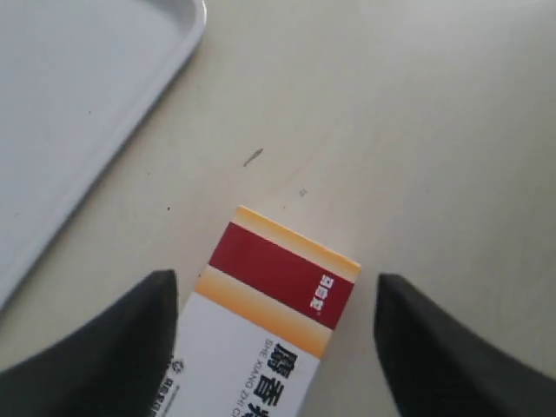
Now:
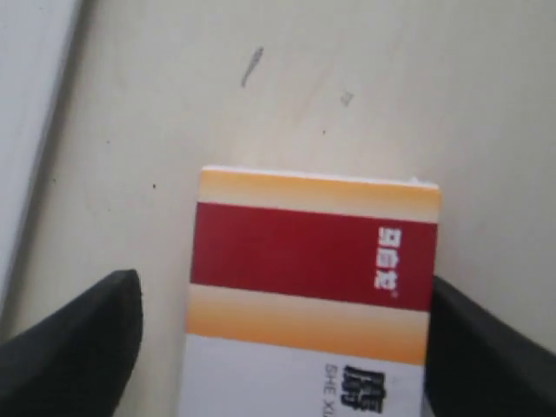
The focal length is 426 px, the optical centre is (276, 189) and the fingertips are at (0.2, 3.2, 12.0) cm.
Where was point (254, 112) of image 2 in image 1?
[246, 183]
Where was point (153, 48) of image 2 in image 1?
[196, 130]
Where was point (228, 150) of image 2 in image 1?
[225, 201]
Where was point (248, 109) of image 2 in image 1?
[243, 181]
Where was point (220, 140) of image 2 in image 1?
[220, 193]
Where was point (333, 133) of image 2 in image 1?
[290, 209]
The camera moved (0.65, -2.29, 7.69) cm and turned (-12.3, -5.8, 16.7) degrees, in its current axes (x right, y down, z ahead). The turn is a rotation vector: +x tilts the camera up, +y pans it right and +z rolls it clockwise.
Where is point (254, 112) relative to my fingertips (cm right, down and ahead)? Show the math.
In image 1: (246, 183)
Lens distortion: small
Corrected for the turn = (246, 183) rotated by (12.3, 5.8, -16.7) degrees = (275, 94)
Shift in x = 275 - 254 = 21 px
Pixels from centre = 275 - 276 = -1 px
Depth = (focal length * move right - pixels from centre * move ahead) / shift = (426 * 0.65 - (-1) * 7.69) / 21 = (276.9 - (-7.69)) / 21 = 284.59 / 21 = 13.6 cm
Right of the camera = (x - centre x) * depth / focal length = (254 - 276) * 13.6 / 426 = -0.7 cm
Down from the camera = (y - centre y) * depth / focal length = (112 - 189) * 13.6 / 426 = -2.5 cm
Offset = (right, down, depth) - fingertips = (-0.7, -2.5, 13.6) - (0.2, 3.2, 12.0) = (-0.9, -5.7, 1.6) cm
Between the fingers? no
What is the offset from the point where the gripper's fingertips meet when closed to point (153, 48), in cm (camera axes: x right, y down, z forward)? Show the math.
In image 1: (196, 130)
Lens distortion: small
Corrected for the turn = (196, 130) rotated by (12.3, 5.8, -16.7) degrees = (209, 56)
Shift in x = 209 - 153 = 56 px
Pixels from centre = 209 - 276 = -67 px
Depth = (focal length * move right - pixels from centre * move ahead) / shift = (426 * 0.65 - (-67) * 7.69) / 56 = (276.9 - (-515.23)) / 56 = 792.13 / 56 = 14.1 cm
Right of the camera = (x - centre x) * depth / focal length = (153 - 276) * 14.1 / 426 = -4.1 cm
Down from the camera = (y - centre y) * depth / focal length = (48 - 189) * 14.1 / 426 = -4.7 cm
Offset = (right, down, depth) - fingertips = (-4.1, -4.7, 14.1) - (0.2, 3.2, 12.0) = (-4.3, -7.9, 2.1) cm
Between the fingers? no
